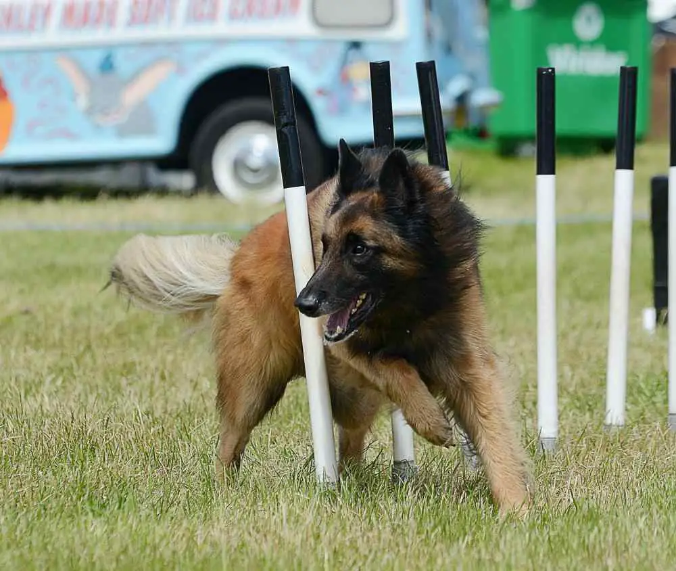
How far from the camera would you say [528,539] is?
277 inches

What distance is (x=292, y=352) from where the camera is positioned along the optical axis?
890 centimetres

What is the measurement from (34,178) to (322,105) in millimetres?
6780

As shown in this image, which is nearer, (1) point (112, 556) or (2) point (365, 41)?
(1) point (112, 556)

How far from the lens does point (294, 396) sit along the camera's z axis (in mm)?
11695

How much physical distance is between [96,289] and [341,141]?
1007 cm

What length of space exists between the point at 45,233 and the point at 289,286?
14.0 metres

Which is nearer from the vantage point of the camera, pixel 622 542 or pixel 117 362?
pixel 622 542

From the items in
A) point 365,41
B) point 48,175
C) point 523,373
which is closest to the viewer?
point 523,373

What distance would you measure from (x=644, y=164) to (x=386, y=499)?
25.6 m

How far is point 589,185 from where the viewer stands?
1174 inches

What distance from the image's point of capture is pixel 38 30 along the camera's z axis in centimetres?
2573

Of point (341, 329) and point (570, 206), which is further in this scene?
point (570, 206)

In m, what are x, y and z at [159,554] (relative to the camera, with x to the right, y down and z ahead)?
(-0.50, 0.75, 6.70)

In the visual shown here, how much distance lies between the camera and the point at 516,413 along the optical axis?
8773 mm

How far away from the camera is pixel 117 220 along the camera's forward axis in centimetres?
2405

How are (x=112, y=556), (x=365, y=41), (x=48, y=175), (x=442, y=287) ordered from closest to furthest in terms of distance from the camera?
(x=112, y=556), (x=442, y=287), (x=365, y=41), (x=48, y=175)

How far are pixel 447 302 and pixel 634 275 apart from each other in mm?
12006

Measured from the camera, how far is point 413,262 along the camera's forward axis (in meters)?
7.87

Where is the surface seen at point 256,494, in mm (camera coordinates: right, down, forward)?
(-276, 708, 8109)

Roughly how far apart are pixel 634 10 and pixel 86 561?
29.1 metres

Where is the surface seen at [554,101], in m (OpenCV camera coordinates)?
(0.85, -0.72, 9.34)

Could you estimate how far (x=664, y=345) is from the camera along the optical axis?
47.1 ft
